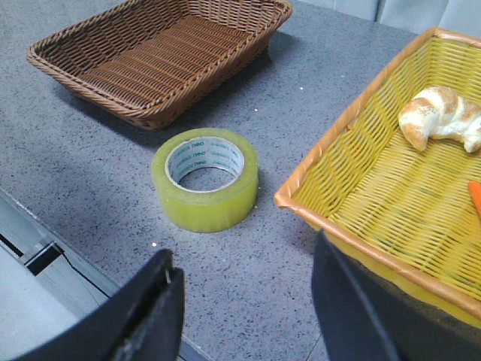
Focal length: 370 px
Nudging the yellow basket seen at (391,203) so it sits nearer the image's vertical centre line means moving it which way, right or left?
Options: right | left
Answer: left
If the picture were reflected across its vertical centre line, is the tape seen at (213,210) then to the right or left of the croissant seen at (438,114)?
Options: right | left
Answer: right
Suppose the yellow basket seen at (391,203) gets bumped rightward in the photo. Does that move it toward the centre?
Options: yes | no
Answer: no
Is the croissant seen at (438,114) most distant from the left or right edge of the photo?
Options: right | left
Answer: left
